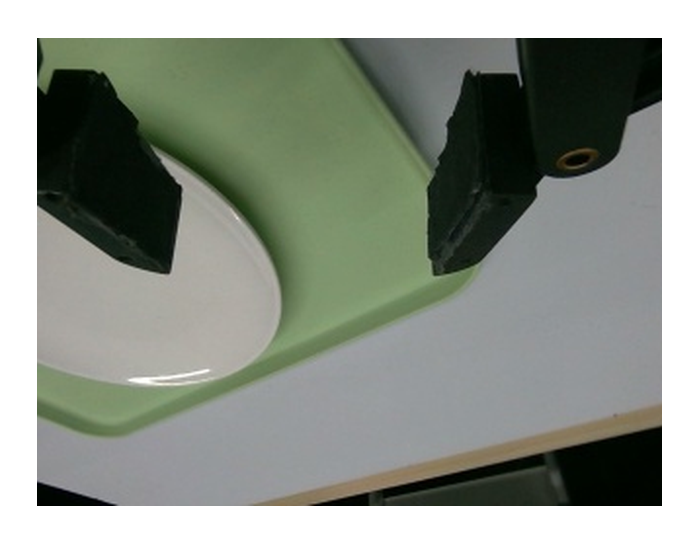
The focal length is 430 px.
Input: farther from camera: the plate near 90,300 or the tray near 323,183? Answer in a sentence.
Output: It would be the plate.
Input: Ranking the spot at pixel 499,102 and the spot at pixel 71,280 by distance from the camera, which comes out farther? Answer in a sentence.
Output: The spot at pixel 71,280 lies farther out.
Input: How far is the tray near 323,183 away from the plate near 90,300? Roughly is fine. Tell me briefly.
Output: Estimated: 18 centimeters.
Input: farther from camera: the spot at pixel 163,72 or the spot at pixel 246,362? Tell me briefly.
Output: The spot at pixel 246,362, I'd say.
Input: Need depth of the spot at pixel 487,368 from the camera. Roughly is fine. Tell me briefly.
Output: 32 centimeters from the camera.
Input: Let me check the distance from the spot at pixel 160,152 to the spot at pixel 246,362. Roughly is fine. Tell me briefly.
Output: 15 centimeters
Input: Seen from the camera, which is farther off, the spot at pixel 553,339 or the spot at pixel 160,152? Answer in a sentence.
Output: That's the spot at pixel 553,339.
